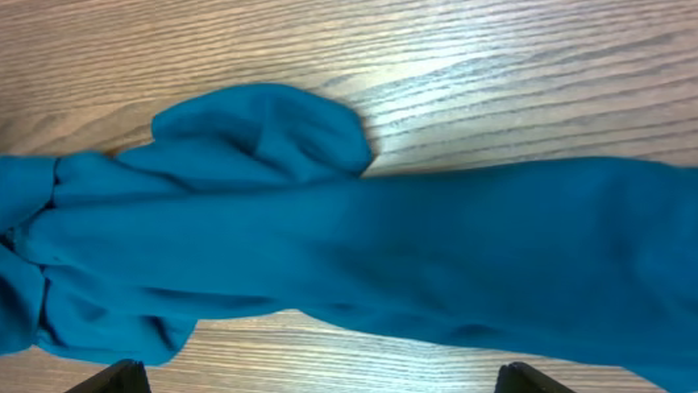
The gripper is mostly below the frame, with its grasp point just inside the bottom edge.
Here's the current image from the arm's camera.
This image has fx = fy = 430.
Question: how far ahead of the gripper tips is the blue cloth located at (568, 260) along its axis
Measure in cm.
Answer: 16.0 centimeters

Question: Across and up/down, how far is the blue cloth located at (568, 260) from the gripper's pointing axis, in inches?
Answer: right: 6.0 inches, down: 2.2 inches

